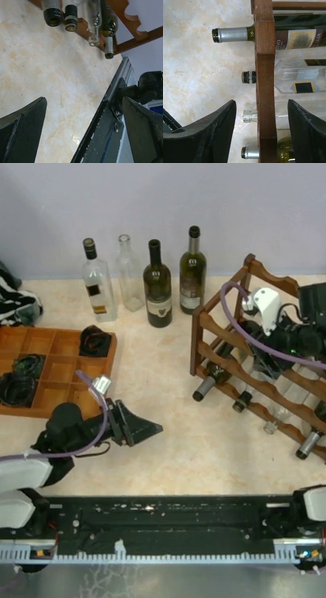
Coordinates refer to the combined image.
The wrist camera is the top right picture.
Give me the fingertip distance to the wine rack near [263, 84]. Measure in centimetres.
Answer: roughly 2.4 cm
